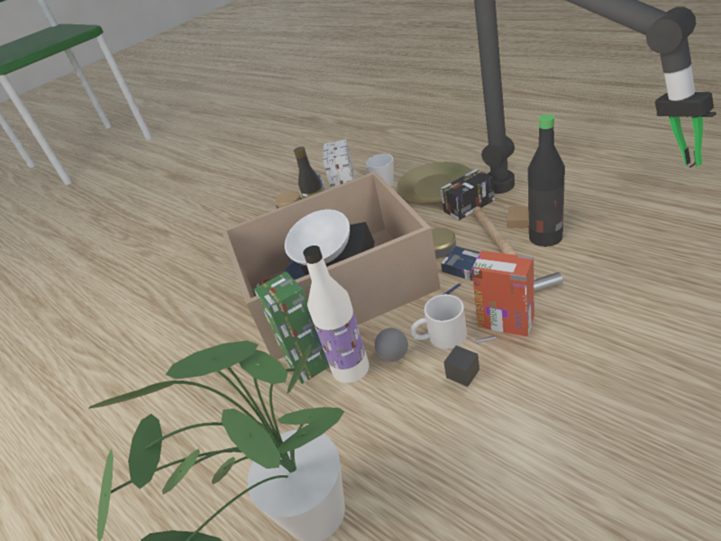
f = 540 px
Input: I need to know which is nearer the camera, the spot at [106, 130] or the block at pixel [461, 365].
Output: The block at pixel [461, 365]
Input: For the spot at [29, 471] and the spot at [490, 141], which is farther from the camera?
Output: The spot at [490, 141]
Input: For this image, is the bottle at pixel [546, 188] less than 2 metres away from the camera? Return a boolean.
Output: True
